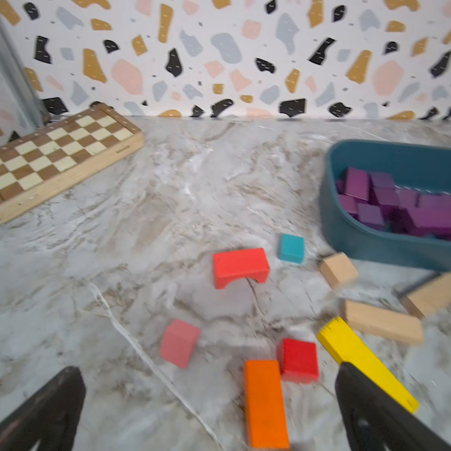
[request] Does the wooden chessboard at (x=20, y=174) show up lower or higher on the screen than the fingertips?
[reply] higher
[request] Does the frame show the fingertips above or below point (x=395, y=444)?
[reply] above
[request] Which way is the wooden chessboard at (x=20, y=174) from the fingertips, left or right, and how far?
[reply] left by 0.263 m
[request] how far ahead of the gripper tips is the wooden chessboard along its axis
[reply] 0.284 m
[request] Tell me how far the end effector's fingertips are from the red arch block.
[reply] 0.181 m
